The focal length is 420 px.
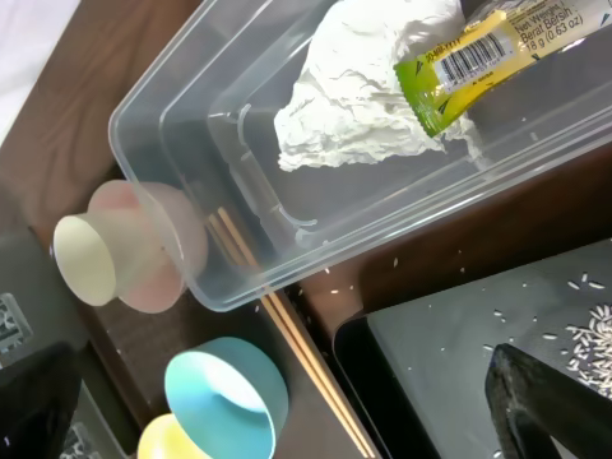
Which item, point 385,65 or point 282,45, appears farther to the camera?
point 282,45

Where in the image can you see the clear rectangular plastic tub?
[255,140]

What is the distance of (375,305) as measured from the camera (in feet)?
1.011

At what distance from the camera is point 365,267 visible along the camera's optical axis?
303 millimetres

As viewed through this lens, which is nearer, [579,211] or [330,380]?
[579,211]

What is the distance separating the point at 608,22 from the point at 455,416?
251mm

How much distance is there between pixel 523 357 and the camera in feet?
0.286

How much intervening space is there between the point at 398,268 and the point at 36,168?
1.428ft

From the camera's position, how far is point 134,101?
0.221m

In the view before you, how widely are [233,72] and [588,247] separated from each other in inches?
9.26

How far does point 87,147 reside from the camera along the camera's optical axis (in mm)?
413

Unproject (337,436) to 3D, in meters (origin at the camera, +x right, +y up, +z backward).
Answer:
(0.026, -0.178, -0.357)

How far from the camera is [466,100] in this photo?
0.207m

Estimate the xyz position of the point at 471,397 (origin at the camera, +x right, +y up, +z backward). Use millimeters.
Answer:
(113, -115, -291)

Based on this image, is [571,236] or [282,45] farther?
[282,45]

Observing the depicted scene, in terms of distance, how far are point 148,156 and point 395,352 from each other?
0.722ft

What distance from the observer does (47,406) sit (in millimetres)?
80

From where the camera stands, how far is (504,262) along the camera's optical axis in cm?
25.8
